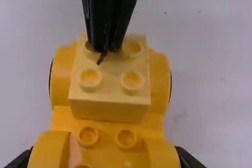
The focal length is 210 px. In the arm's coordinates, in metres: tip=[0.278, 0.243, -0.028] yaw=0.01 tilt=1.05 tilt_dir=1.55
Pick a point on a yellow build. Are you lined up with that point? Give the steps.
Yellow build: pixel (61, 80)
Spot straight below the gripper: (104, 160)
Gap right in the image ~ -0.020 m
Gap up in the image ~ 0.029 m
Image right, in the arm's axes = (cos(yaw), sin(yaw)) = (cos(0.01), sin(0.01)) = (1.000, 0.010)
Image up, in the arm's axes = (-sin(yaw), cos(yaw)) = (-0.010, 1.000)
Move = gap right * image right + gap up * image up = -0.020 * (1.000, 0.010) + 0.029 * (-0.010, 1.000) = (-0.020, 0.029) m
Goal = tip + move = (0.278, 0.243) + (-0.020, 0.029) = (0.258, 0.272) m
Distance to move = sqrt((-0.020)**2 + 0.029**2) = 0.035 m
Lined up (within 0.02 m)? 0.035 >= 0.02, so no
